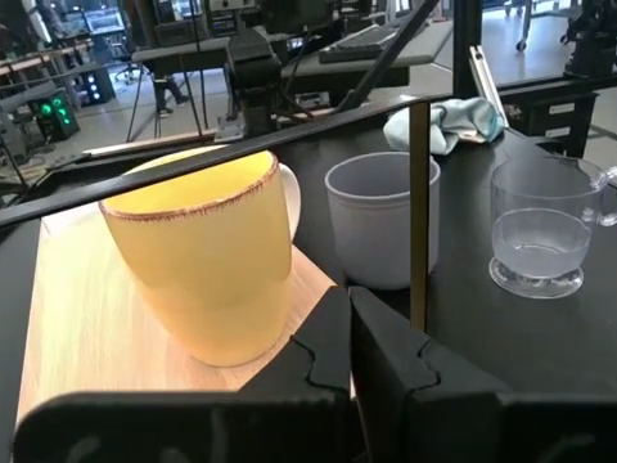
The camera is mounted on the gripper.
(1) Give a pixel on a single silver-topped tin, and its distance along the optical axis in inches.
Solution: I'd need a view that shows the single silver-topped tin, and this one doesn't.
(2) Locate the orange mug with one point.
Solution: (205, 257)
